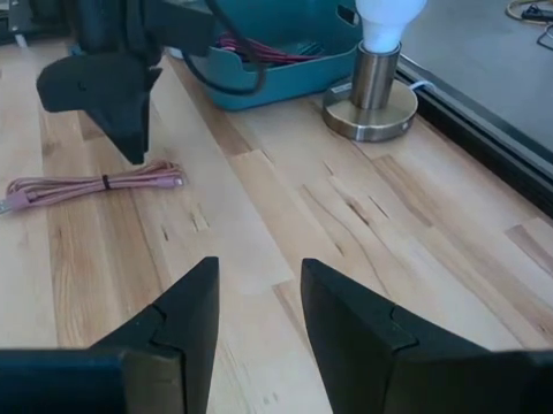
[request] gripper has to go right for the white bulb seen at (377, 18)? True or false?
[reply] true
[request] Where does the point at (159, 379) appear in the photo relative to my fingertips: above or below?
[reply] below
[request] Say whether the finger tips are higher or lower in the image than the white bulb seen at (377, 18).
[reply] lower
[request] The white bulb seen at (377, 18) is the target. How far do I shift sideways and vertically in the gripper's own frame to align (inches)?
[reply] right 4.7; up 3.8
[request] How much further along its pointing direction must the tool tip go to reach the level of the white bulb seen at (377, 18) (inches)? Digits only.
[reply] 10.3
